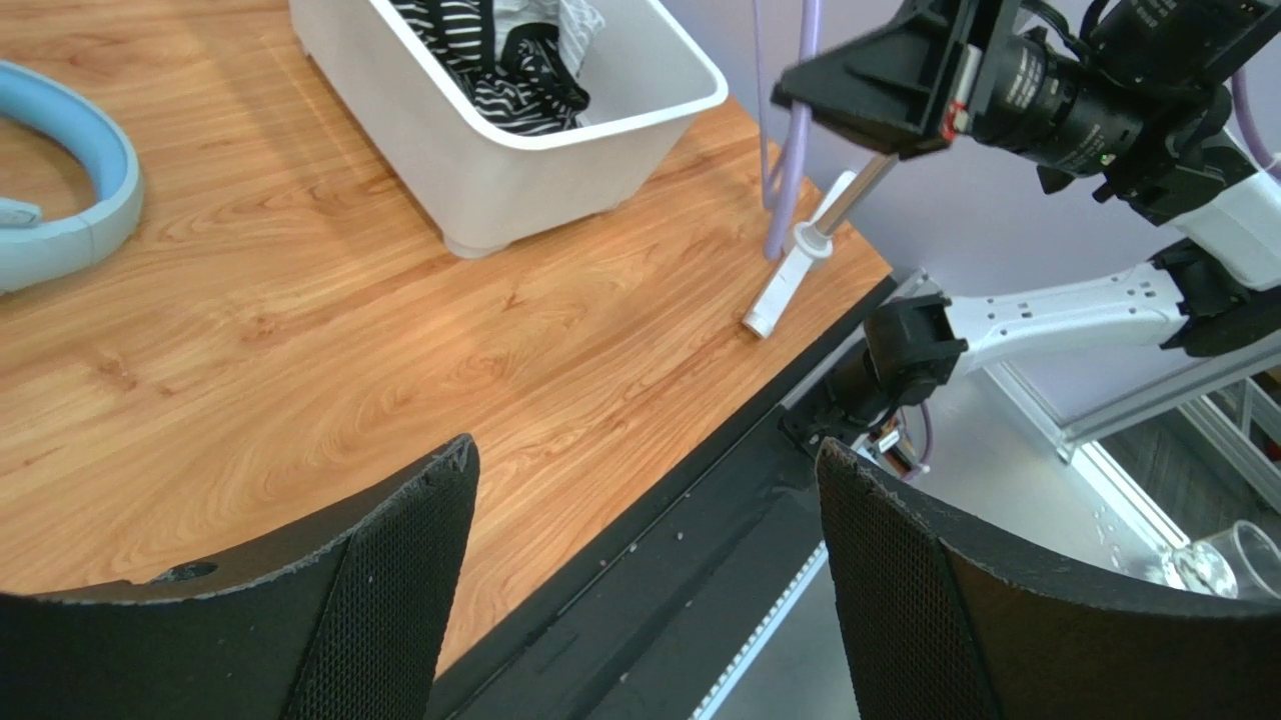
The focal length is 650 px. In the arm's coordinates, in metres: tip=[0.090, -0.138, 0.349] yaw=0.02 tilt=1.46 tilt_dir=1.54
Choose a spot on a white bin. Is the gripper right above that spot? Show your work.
White bin: at (500, 183)
Spot straight below the gripper: (424, 658)
Error right in the image ≈ -0.023 m, ignoring height (the point only appears right of the landing spot because of the viewpoint)
Error up in the image ≈ 0.309 m
Image right, in the arm's axes = (cos(yaw), sin(yaw)) = (cos(0.02), sin(0.02)) = (1.000, 0.020)
Image up, in the arm's axes = (-sin(yaw), cos(yaw)) = (-0.020, 1.000)
Move = error right × image right + error up × image up = -0.023 × (1.000, 0.020) + 0.309 × (-0.020, 1.000) = (-0.029, 0.309) m
Goal = tip + move = (0.090, -0.138) + (-0.029, 0.309) = (0.061, 0.171) m
Length of the move = √((-0.029)² + 0.309²) = 0.310 m
Lined up (within 0.02 m)? 0.310 ≥ 0.02, so no
